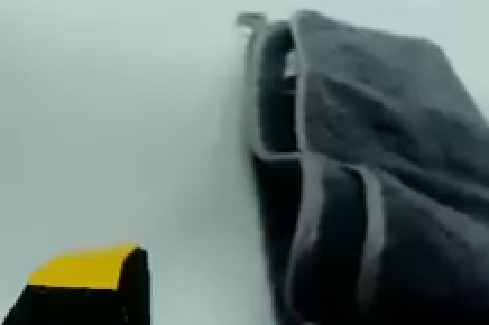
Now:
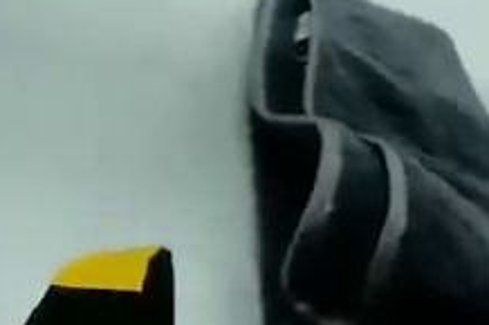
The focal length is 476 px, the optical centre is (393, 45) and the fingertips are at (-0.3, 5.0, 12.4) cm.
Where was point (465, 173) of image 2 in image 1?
[462, 180]
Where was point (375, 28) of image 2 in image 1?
[363, 52]
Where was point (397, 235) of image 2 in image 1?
[377, 251]
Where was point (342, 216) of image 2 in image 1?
[325, 242]
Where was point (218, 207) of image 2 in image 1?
[229, 242]
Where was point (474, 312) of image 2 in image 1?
[462, 310]
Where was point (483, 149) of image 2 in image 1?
[478, 153]
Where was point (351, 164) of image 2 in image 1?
[332, 193]
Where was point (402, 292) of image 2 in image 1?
[389, 302]
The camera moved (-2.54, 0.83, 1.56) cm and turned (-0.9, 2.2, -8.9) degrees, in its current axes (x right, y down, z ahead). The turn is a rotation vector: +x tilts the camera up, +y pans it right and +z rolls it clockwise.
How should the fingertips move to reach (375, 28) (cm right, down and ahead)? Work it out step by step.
Same point in image 1: (363, 52)
Lens distortion: small
Without the rotation = (363, 52) rotated by (0.9, -2.2, 8.9) degrees = (345, 38)
Disparity in x = 345 - 375 = -30 px
Pixels from centre = 345 - 393 = -48 px
Depth = (focal length · move right - pixels from centre · move ahead) / disparity = (476 · (-2.54) - (-48) · 1.56) / (-30) = (-1209.04 - (-74.88)) / (-30) = -1134.16 / (-30) = 37.8 cm
Right of the camera = (x - centre x) · depth / focal length = (375 - 393) · 37.8 / 476 = -1.4 cm
Down from the camera = (y - centre y) · depth / focal length = (28 - 45) · 37.8 / 476 = -1.3 cm
From the fingertips = (right, down, depth) - fingertips = (-1.4, -1.3, 37.8) - (-0.3, 5.0, 12.4) = (-1.1, -6.3, 25.4) cm
Would closing now pinch that exact spot? no
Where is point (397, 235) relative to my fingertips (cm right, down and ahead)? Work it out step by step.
Same point in image 1: (377, 251)
Lens distortion: significant, but it mostly cancels in the depth
Without the rotation = (377, 251) rotated by (0.9, -2.2, 8.9) degrees = (328, 237)
Disparity in x = 328 - 397 = -69 px
Pixels from centre = 328 - 393 = -65 px
Depth = (focal length · move right - pixels from centre · move ahead) / disparity = (476 · (-2.54) - (-65) · 1.56) / (-69) = (-1209.04 - (-101.4)) / (-69) = -1107.64 / (-69) = 16.1 cm
Right of the camera ≈ 0.1 cm
Down from the camera ≈ 6.8 cm
From the fingertips = (right, down, depth) - fingertips = (0.1, 6.8, 16.1) - (-0.3, 5.0, 12.4) = (0.4, 1.8, 3.7) cm
Would closing now pinch that exact spot? no
